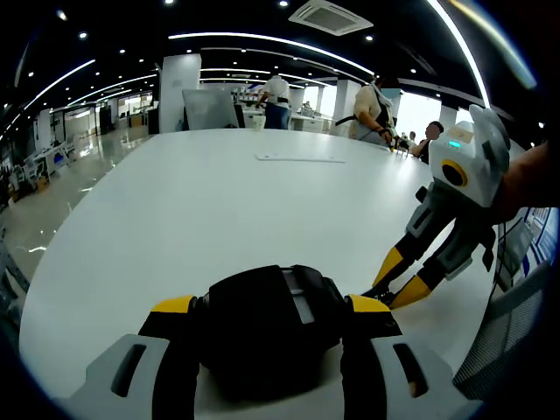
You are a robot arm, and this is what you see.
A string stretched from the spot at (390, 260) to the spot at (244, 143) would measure 25.5 inches.
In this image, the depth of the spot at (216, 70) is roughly 178.0 inches.
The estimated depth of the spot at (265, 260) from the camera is 8.0 inches.
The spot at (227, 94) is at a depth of 45.5 inches.
